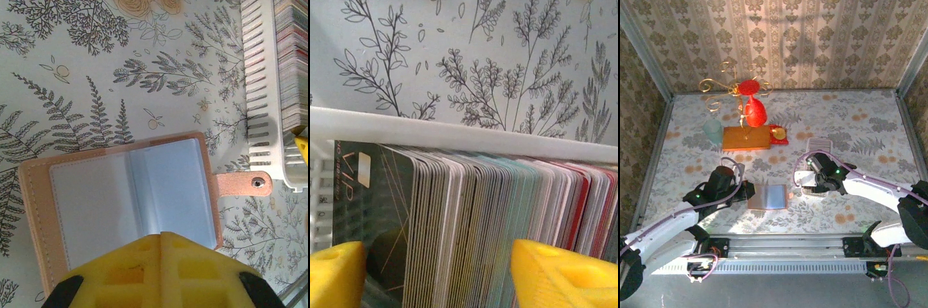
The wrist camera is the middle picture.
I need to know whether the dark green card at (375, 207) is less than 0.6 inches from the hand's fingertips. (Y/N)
N.
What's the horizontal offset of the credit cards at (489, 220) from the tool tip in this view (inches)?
Right by 0.6 inches.
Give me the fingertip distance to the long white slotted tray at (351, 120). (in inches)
Approximately 2.1 inches.
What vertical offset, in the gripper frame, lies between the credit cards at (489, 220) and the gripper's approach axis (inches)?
Up by 0.7 inches.
